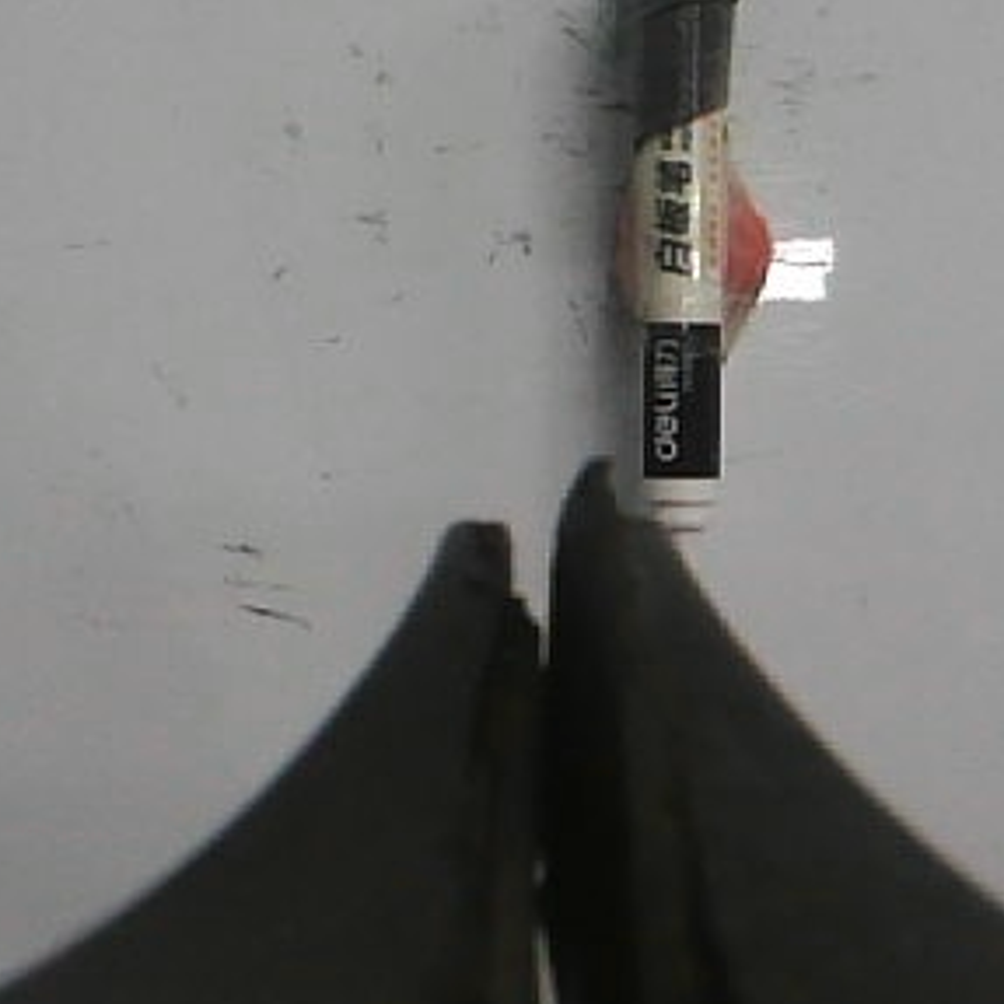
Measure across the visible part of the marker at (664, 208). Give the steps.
True size: about 1.7 cm
Endpoints: (631, 208), (725, 210)
Size in the image = sqrt((725 - 631)^2 + (210 - 208)^2) = 94 px
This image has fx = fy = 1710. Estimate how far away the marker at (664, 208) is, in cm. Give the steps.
Distance from the camera = focal length * true size / size in the image = 1710 * 1.7 / 94 = 30.9 cm
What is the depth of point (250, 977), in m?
0.062
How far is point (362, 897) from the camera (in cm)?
6.9
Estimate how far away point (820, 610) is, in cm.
32.8
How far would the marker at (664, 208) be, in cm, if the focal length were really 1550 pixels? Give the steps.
Distance from the camera = focal length * true size / size in the image = 1550 * 1.7 / 94 = 28.0 cm
